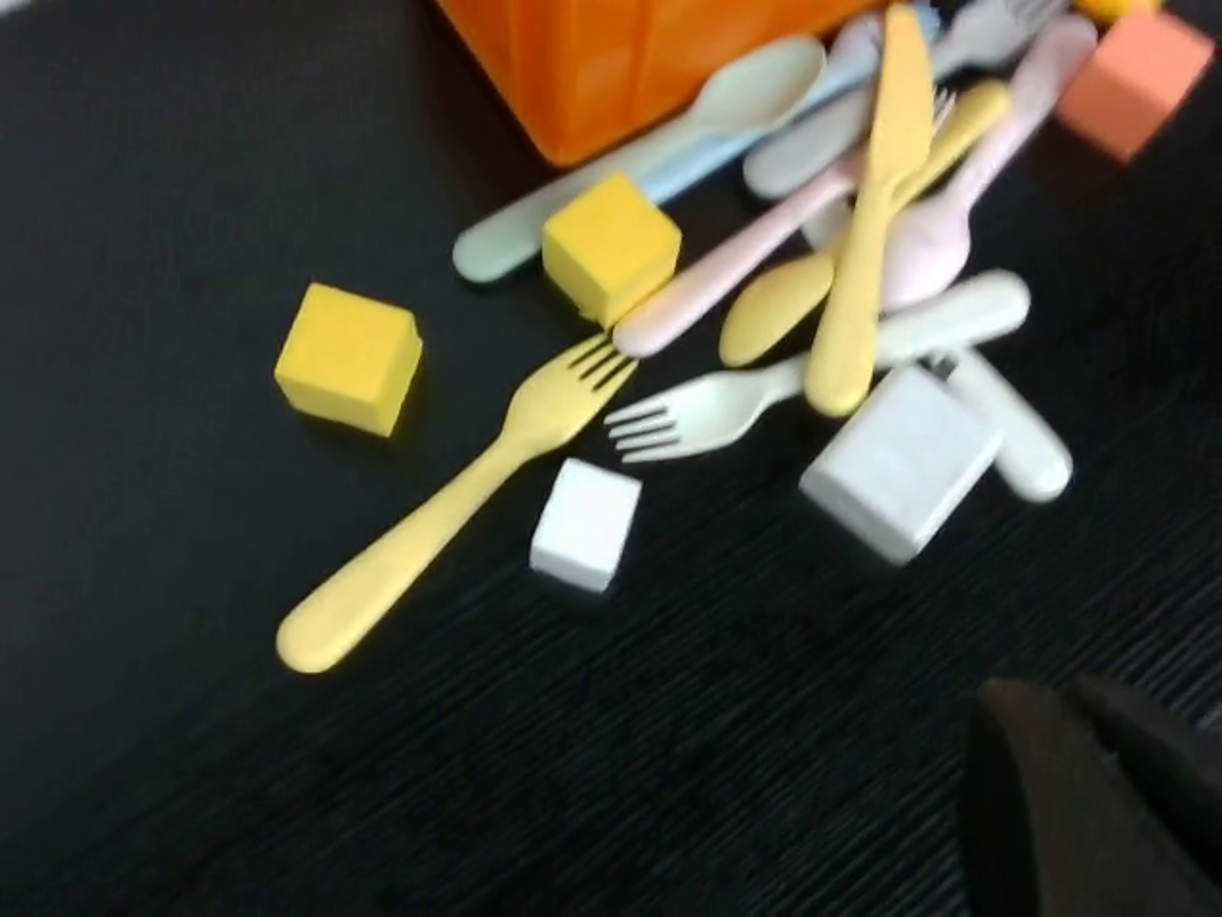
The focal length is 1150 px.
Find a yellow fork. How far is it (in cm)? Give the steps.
Position in the image: (449, 507)
Edges: (283, 662), (612, 348)
Span in the image = sqrt((612 - 283)^2 + (662 - 348)^2) = 455 px
True span ≈ 15.9 cm
Distance = focal length * true span / span in the image = 1150 * 15.9 / 455 = 40.2 cm
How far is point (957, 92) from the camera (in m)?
0.489
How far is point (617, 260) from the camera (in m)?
0.402
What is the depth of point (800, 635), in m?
0.395
